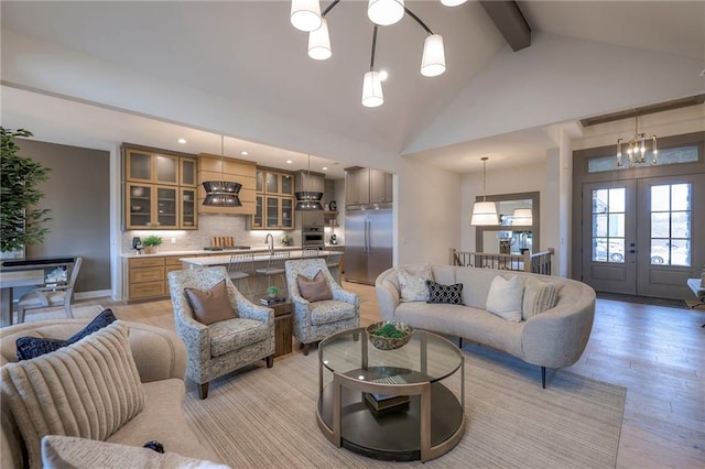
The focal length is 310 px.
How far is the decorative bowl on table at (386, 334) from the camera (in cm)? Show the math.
Edge pixels: (368, 336), (412, 333)
Actual span ≈ 33.5 cm
Span in the image = √((412 - 368)² + (336 - 333)²) = 44 px
Depth = focal length · actual span / span in the image = 310 · 33.5 / 44 = 236.0 cm
